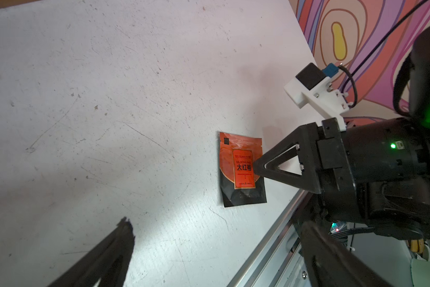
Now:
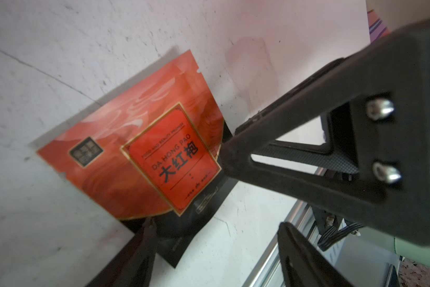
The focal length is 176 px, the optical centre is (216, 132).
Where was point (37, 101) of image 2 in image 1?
[144, 148]
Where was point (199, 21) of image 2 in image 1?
[207, 110]
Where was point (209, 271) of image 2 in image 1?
[215, 250]
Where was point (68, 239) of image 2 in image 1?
[149, 209]
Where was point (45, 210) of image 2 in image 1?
[143, 193]
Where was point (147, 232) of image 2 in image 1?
on the gripper
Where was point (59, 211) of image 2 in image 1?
[147, 195]
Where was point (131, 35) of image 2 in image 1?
[178, 120]
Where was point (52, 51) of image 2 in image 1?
[150, 129]
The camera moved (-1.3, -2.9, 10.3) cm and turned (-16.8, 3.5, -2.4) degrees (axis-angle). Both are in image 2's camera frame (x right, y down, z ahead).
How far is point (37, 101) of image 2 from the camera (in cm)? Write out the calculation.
Match in image 1: (144, 148)
Lens distortion: small
Corrected for the turn = (144, 148) rotated by (16.8, -3.5, 2.4) degrees = (130, 92)
Shift in x = 130 - 37 = 93 px
Pixels from centre = 130 - 216 = -86 px
Depth = (focal length * move right - pixels from centre * move ahead) / shift = (176 * (-1.3) - (-86) * 10.3) / 93 = (-228.8 - (-885.8)) / 93 = 657 / 93 = 7.1 cm
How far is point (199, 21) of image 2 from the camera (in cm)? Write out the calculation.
Match in image 1: (207, 110)
Lens distortion: small, but non-square pixels can throw off triangulation
Depth ~ 11.4 cm
